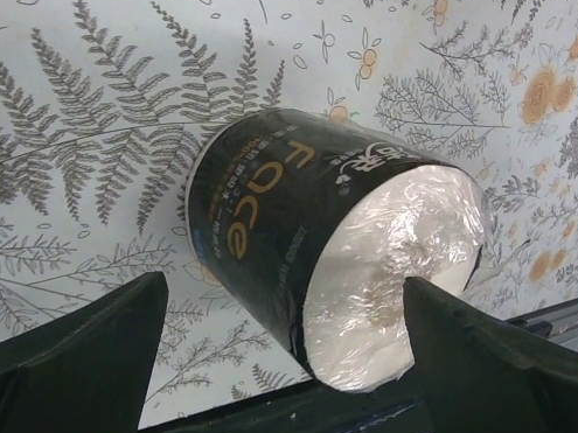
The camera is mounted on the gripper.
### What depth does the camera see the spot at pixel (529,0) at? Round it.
13 inches

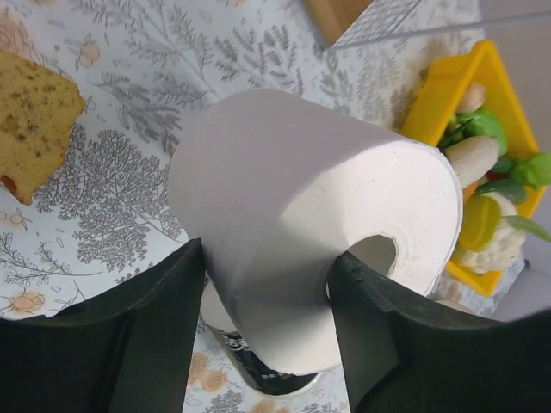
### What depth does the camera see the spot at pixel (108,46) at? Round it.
9 inches

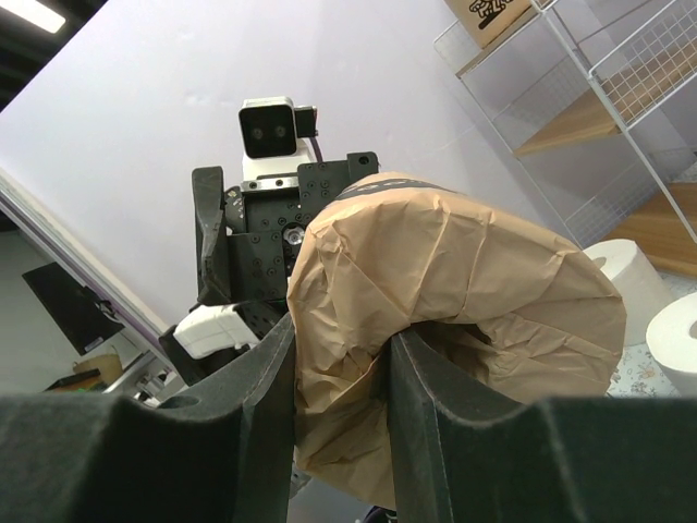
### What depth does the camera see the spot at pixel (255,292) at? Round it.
12 inches

